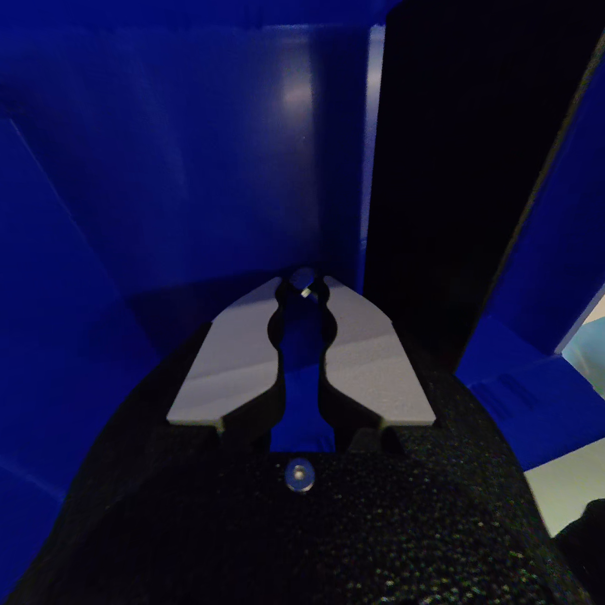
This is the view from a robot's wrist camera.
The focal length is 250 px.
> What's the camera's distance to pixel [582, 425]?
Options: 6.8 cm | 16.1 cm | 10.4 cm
16.1 cm
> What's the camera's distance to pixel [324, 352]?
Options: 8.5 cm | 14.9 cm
8.5 cm
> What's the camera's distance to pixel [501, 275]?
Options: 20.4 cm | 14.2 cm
20.4 cm
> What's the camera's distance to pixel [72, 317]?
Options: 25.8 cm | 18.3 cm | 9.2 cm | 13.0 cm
9.2 cm
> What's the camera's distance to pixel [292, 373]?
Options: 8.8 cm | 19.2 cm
19.2 cm
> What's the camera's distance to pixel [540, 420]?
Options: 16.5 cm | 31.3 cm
16.5 cm
